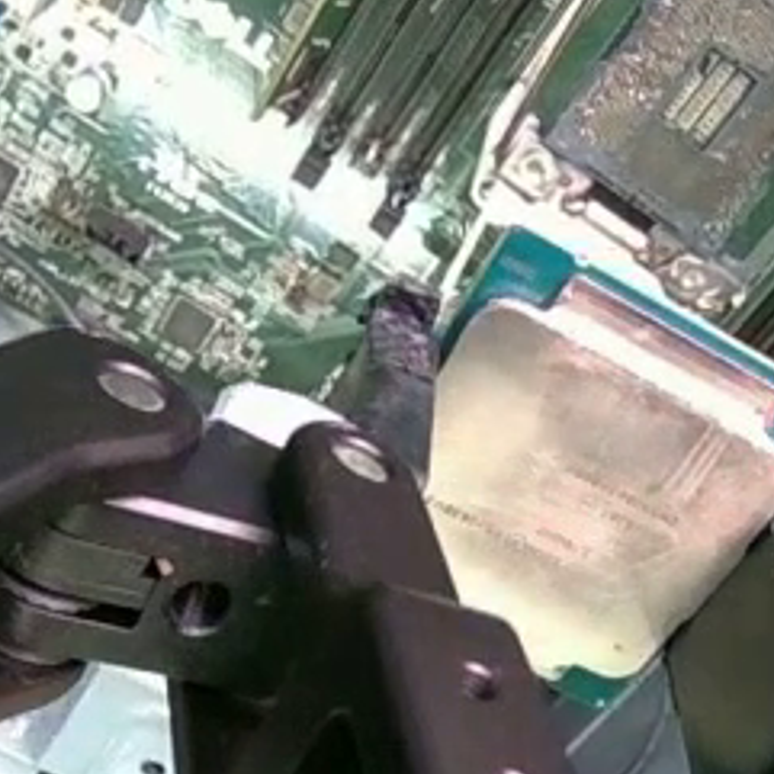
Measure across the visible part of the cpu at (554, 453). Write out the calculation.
Real span ≈ 4.2 cm
Opposite edges: (437, 379), (733, 566)
Apparent span = √((733 - 437)² + (566 - 379)²) = 350 px
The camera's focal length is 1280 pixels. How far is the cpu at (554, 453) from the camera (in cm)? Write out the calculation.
Depth = focal length × real span / apparent span = 1280 × 4.2 / 350 = 15.4 cm
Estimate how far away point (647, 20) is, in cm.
28.1
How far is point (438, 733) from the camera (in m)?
0.080
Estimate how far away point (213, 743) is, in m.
0.114
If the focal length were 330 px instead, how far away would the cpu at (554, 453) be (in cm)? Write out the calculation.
Depth = focal length × real span / apparent span = 330 × 4.2 / 350 = 4.0 cm
